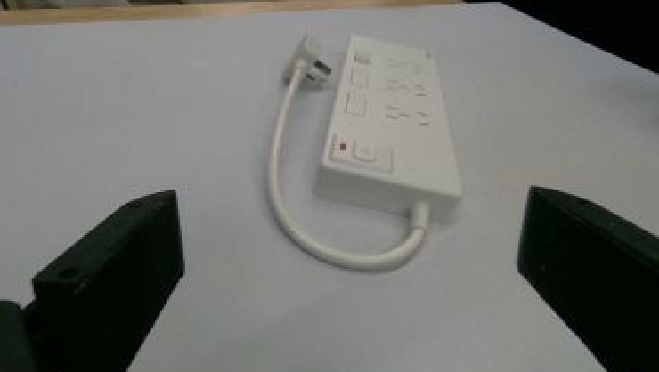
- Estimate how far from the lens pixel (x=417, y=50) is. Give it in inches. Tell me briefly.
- Looking through the camera, pixel (x=417, y=50) is about 15.0in away.
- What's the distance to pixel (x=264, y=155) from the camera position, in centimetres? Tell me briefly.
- The camera is separated from pixel (x=264, y=155) by 26.0cm.
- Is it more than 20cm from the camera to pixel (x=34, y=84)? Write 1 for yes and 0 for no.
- 1
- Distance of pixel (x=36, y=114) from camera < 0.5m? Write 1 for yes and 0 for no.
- 1
